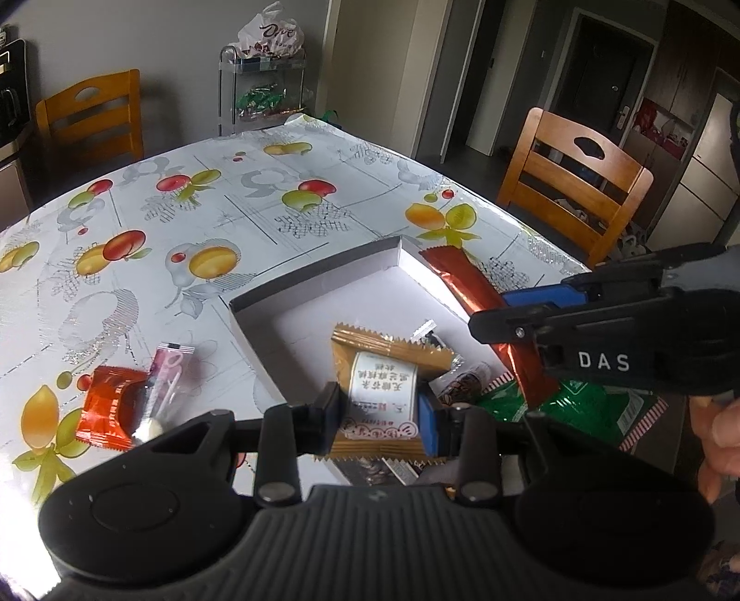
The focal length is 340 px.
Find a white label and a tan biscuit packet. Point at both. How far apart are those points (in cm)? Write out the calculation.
White label: at (381, 383), depth ~ 14.4 cm
Tan biscuit packet: at (433, 362), depth ~ 15.1 cm
Difference across the image ~ 2.4 cm
Depth difference = 15.1 - 14.4 = 0.7 cm
Total distance = sqrt(difference across the image**2 + depth difference**2) = sqrt(2.4**2 + 0.7**2) = 2.5 cm
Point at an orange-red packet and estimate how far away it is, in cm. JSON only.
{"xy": [106, 420], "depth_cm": 18.3}
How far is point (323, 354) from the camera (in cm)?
27.9
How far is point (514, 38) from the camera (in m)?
2.259
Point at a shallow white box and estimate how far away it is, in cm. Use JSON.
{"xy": [381, 286], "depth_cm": 34.7}
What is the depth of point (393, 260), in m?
0.368
